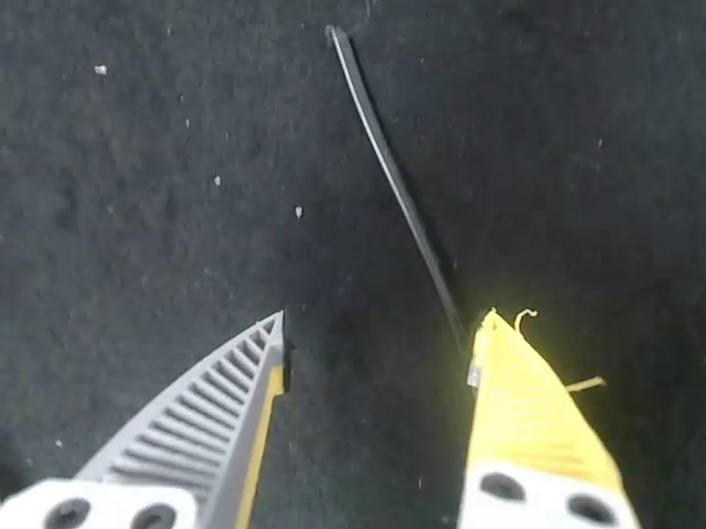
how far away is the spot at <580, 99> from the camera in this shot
Maybe 14.1 cm.
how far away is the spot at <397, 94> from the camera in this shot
Maybe 14.0 cm.
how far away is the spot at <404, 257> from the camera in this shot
Maybe 14.1 cm.
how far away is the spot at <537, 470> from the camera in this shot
Maybe 8.0 cm.
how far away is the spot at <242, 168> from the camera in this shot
Maybe 13.9 cm.
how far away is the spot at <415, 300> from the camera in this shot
Maybe 14.1 cm.
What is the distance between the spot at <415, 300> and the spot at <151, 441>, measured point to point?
Straight line: 7.9 cm.
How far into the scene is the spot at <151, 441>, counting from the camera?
Estimated at 8.5 cm.
